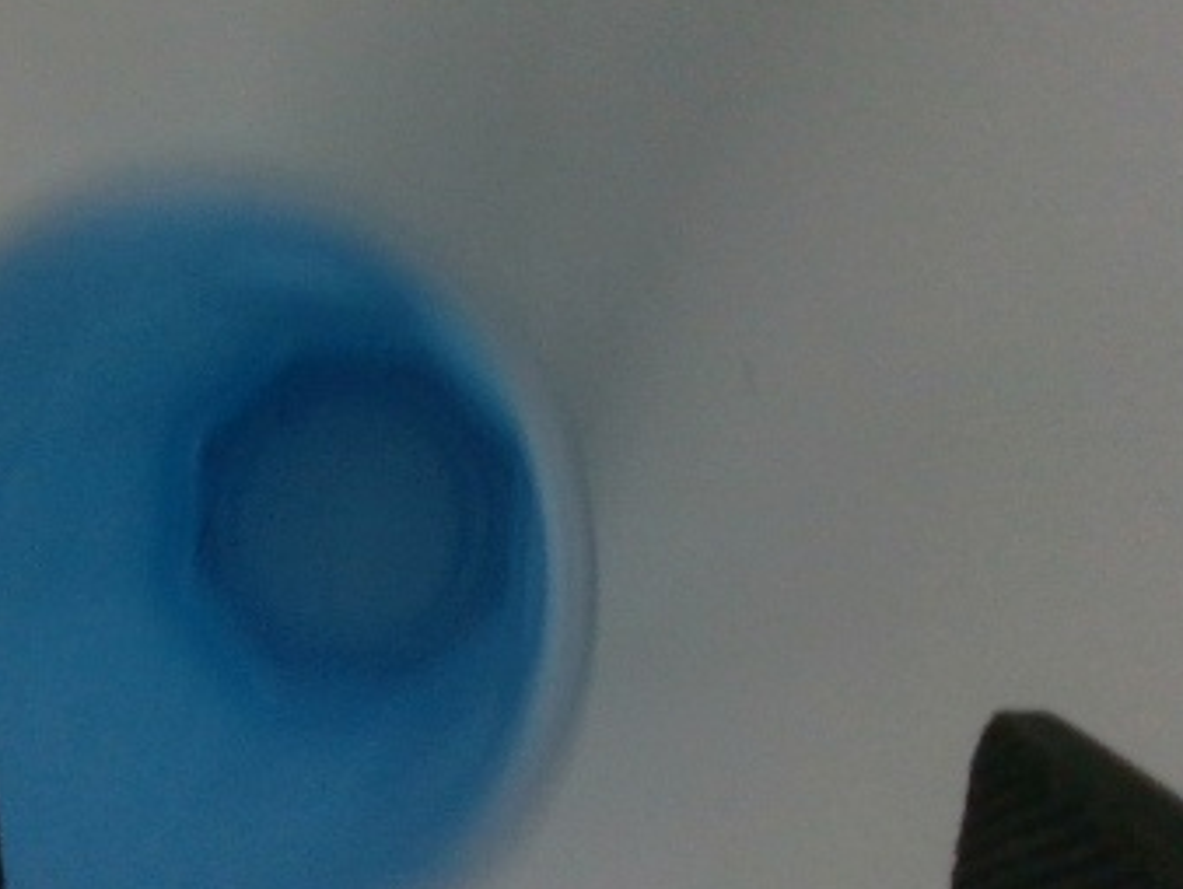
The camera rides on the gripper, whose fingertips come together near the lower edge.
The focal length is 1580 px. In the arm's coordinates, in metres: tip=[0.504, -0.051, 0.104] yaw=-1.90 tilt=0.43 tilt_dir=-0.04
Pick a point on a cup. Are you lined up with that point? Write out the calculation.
Cup: pixel (218, 628)
Spot straight below the gripper: (526, 707)
Offset right in the picture ≈ -0.042 m
Offset up in the picture ≈ 0.010 m
Picture right, in the arm's axes = (cos(yaw), sin(yaw)) = (cos(-1.90), sin(-1.90)) = (-0.323, -0.946)
Picture up, in the arm's axes = (-sin(yaw), cos(yaw)) = (0.946, -0.323)
Move = offset right * picture right + offset up * picture up = -0.042 * (-0.323, -0.946) + 0.010 * (0.946, -0.323) = (0.023, 0.037) m
Target = tip + move = (0.504, -0.051) + (0.023, 0.037) = (0.527, -0.014) m
Length of the move = sqrt(0.023^2 + 0.037^2) = 0.044 m
Lined up (within 0.02 m)? 0.044 >= 0.02, so no
